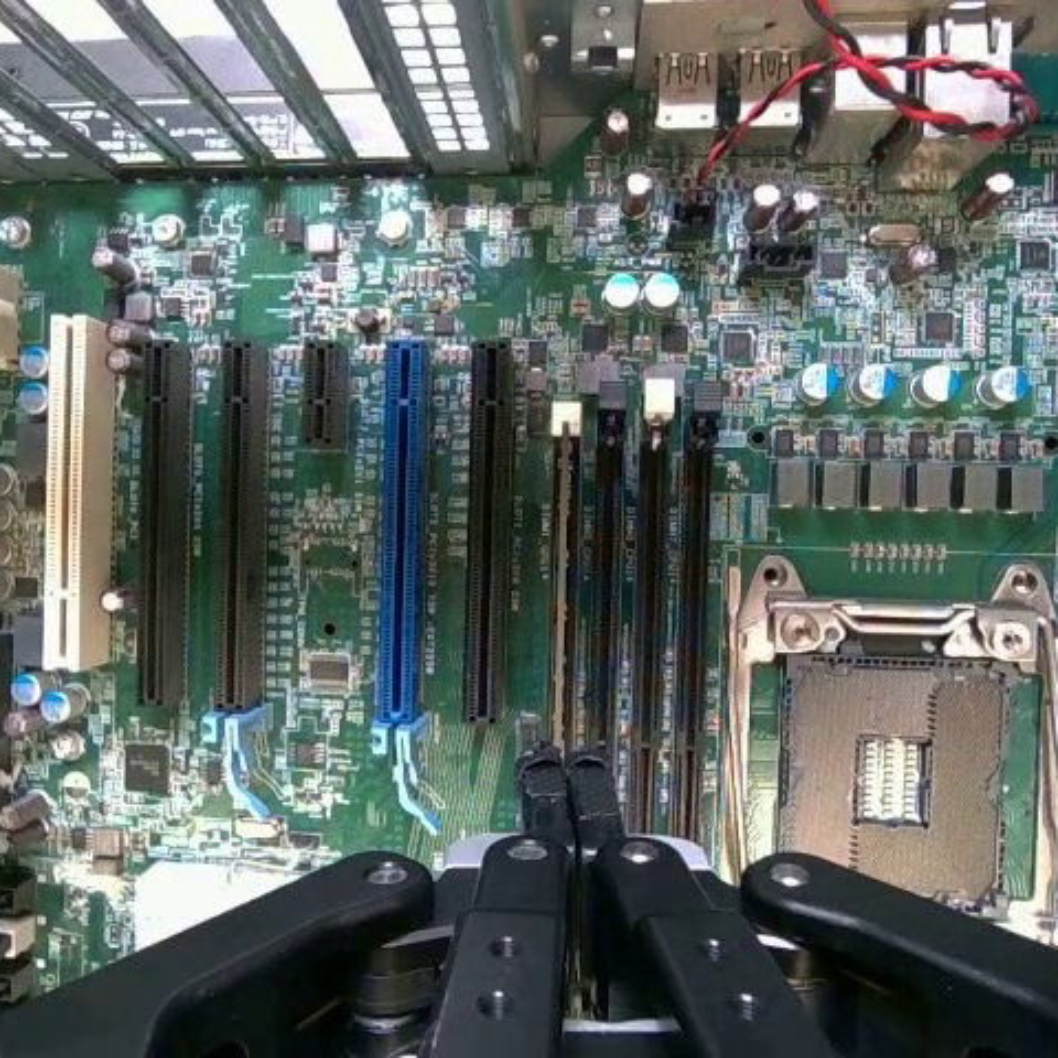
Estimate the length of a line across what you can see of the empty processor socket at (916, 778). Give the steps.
Actual span ~ 4.8 cm
Edges: (785, 774), (999, 782)
Apparent span = sqrt((999 - 785)**2 + (782 - 774)**2) = 214 px
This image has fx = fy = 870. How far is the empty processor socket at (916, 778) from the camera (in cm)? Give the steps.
Depth = focal length * actual span / apparent span = 870 * 4.8 / 214 = 19.5 cm
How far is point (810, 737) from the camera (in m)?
0.202
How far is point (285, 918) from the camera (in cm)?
9.2
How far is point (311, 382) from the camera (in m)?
0.207
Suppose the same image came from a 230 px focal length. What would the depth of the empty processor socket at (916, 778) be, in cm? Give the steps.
Depth = focal length * actual span / apparent span = 230 * 4.8 / 214 = 5.2 cm
